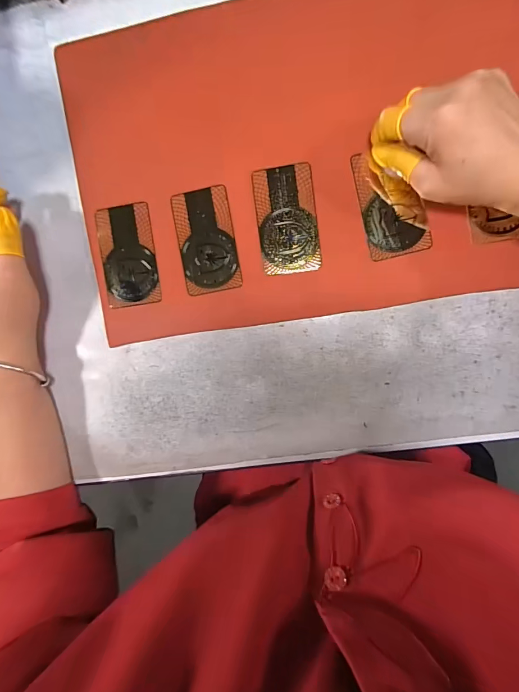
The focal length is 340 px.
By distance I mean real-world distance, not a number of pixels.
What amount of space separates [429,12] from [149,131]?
252 millimetres

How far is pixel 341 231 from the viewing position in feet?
0.916

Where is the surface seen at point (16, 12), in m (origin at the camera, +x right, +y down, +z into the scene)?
(-0.213, -0.293, 0.302)

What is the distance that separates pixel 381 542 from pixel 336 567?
0.096ft

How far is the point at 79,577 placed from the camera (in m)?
0.287

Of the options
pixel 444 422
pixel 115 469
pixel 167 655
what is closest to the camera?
pixel 167 655

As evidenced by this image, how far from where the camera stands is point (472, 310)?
0.284 meters

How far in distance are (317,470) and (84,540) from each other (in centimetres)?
21.1

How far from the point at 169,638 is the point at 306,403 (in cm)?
18.3

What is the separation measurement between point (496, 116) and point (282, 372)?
22.4cm

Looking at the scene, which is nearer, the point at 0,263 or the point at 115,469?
the point at 0,263

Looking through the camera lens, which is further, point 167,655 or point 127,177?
point 127,177

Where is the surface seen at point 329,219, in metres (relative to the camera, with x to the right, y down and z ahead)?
(0.057, -0.103, 0.279)

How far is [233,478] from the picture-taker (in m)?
0.407

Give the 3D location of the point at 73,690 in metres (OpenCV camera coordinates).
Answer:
(-0.084, 0.155, 0.155)

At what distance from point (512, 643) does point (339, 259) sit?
0.242m

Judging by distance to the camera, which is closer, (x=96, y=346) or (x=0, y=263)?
(x=0, y=263)

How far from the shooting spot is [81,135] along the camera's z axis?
0.967 feet

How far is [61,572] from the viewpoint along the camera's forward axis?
0.276m

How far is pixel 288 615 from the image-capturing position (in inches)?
6.94

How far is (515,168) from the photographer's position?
0.210 m

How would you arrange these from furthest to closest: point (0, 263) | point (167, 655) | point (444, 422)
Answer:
point (444, 422)
point (0, 263)
point (167, 655)

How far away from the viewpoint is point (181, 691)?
0.489 feet
